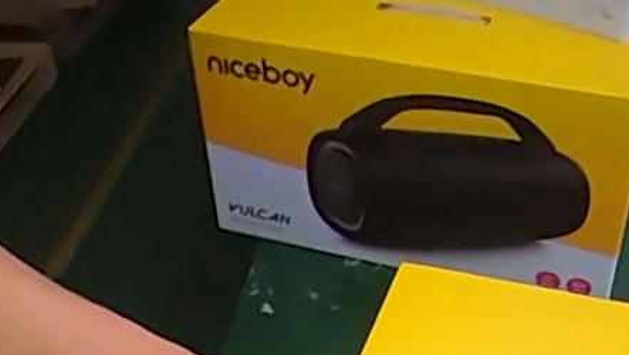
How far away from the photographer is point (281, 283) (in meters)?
0.883

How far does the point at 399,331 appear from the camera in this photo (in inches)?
21.65

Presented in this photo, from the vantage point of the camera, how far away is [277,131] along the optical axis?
0.844 m

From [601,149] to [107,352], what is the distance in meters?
0.483

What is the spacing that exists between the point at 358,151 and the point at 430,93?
0.107 m

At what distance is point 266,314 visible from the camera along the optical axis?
857 mm

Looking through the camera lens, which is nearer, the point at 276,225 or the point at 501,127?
the point at 501,127

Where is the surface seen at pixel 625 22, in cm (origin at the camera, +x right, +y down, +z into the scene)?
(28.6, -14.3, 77.5)

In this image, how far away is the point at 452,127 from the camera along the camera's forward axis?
74.9cm

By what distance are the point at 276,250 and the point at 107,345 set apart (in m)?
0.563

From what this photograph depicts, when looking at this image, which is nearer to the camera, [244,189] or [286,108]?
[286,108]

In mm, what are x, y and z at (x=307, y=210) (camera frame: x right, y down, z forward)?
(-7, 35, 886)

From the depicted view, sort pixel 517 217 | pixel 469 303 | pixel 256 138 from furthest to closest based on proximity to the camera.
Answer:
pixel 256 138, pixel 517 217, pixel 469 303

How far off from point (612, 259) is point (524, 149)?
13.5cm

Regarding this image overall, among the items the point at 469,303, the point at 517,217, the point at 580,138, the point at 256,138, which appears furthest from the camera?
the point at 256,138

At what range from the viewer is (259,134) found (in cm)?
85.5

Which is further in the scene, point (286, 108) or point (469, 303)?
point (286, 108)

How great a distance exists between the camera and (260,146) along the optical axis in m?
0.861

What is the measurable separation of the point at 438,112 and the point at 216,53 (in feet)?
0.731

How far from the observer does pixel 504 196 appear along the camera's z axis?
77.2 cm

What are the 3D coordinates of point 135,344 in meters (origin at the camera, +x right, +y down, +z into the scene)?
(-0.078, 0.073, 0.375)

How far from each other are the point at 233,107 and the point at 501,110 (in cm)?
27.3

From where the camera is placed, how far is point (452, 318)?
1.724ft
